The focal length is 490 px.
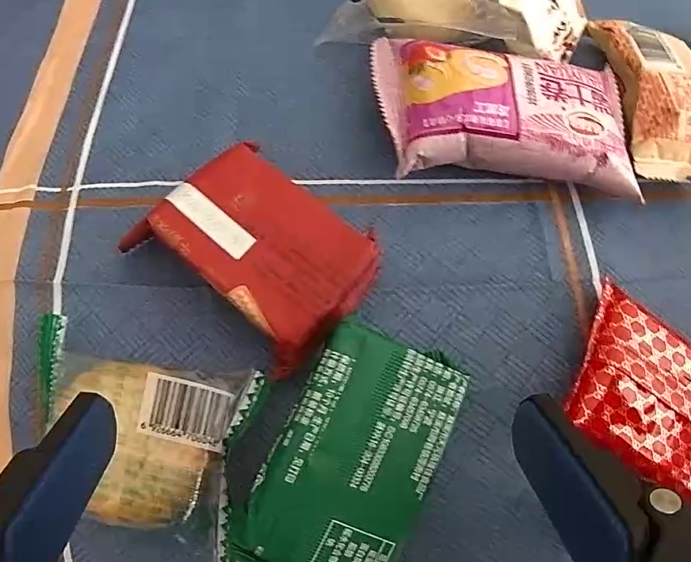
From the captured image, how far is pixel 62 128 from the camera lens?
7.11 inches

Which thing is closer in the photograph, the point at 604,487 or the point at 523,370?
the point at 604,487

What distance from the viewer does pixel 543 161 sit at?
0.510ft

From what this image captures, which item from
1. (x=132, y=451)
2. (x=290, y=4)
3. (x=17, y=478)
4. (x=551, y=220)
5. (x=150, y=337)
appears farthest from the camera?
(x=290, y=4)

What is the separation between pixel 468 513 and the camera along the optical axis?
0.139 meters

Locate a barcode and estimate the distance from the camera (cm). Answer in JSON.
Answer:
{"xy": [190, 409], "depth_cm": 12.9}

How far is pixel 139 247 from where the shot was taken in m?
0.163

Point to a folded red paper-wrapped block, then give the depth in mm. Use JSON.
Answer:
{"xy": [257, 254], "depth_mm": 140}

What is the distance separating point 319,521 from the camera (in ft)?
0.366

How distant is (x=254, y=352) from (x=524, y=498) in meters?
0.101

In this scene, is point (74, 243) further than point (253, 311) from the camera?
Yes

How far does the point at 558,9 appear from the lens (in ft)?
0.556

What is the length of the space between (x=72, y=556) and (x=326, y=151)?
0.174 meters

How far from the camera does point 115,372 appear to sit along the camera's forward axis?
0.431ft

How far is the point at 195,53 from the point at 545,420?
199 mm

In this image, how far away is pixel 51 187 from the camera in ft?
0.560

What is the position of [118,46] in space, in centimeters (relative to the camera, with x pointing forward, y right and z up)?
(19.8, -10.9, 11.3)

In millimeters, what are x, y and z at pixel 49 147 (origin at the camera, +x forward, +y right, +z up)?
(177, -127, 57)
